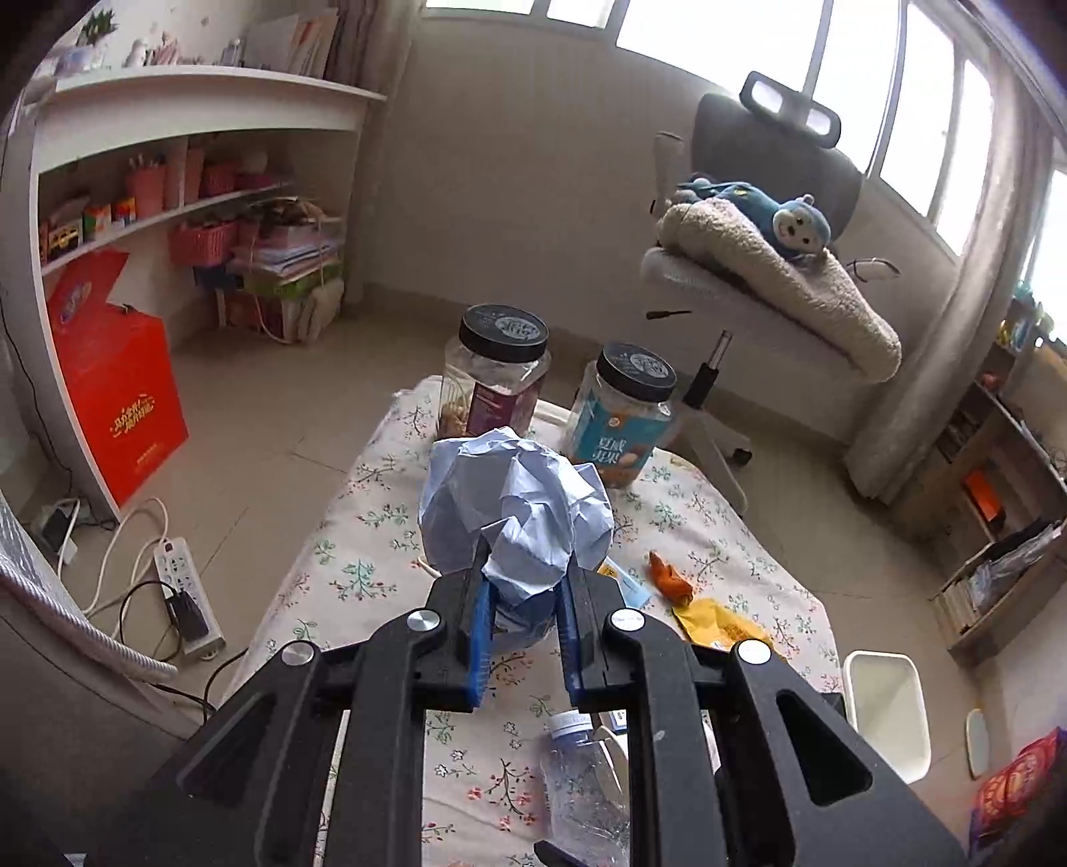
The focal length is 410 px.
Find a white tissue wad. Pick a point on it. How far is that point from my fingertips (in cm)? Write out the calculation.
Where the fingertips would meet: at (524, 549), depth ≈ 13.1 cm
White tissue wad: at (498, 485), depth ≈ 11.7 cm
Forward = object depth - fingertip depth = 11.7 - 13.1 = -1.4 cm
Right of the fingertips ≈ -0.7 cm
Down from the fingertips ≈ -2.2 cm
Distance = √(forward² + right² + down²) = √((-1.4)² + (-0.7)² + (-2.2)²) = 2.7 cm
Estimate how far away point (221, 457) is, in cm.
68.0
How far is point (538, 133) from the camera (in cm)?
94.8
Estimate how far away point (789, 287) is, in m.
0.563
